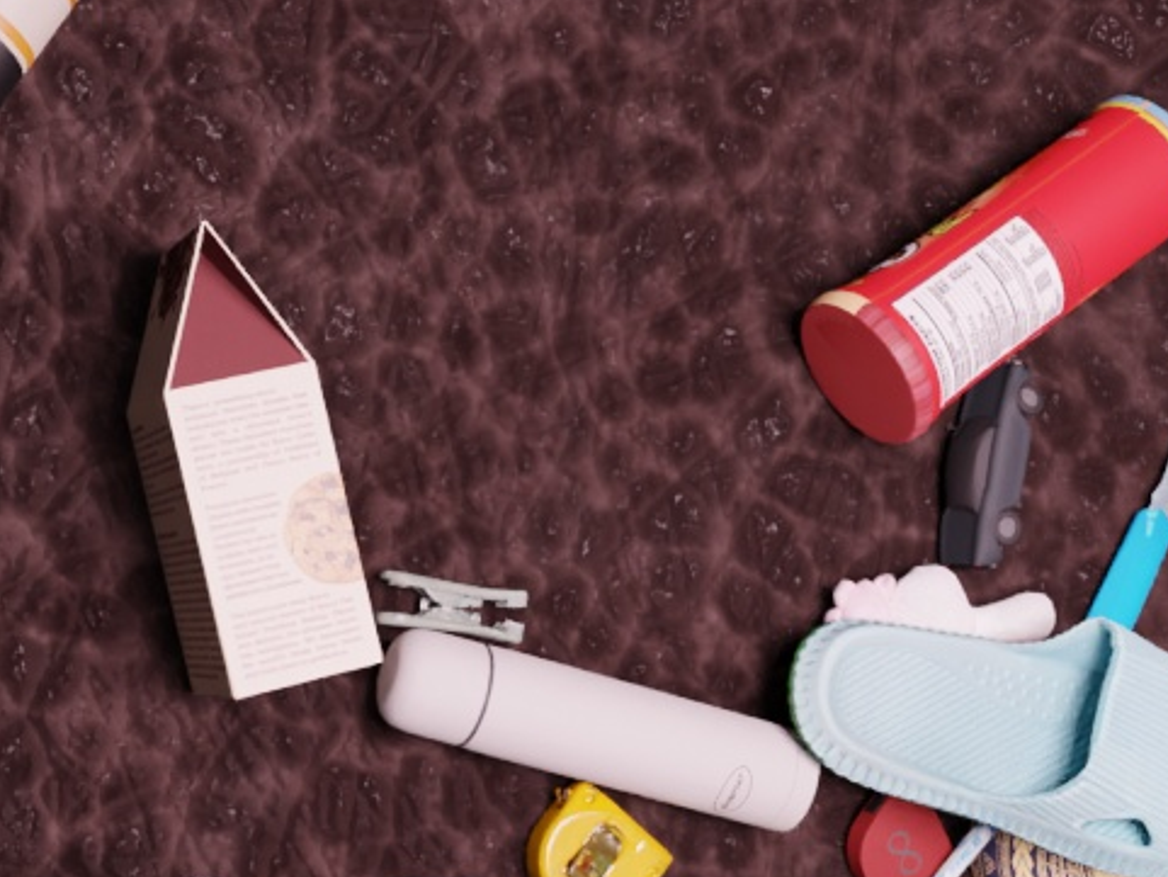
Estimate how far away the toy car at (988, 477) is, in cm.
117.4
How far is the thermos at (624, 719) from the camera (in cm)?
109.8
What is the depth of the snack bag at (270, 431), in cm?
102.2
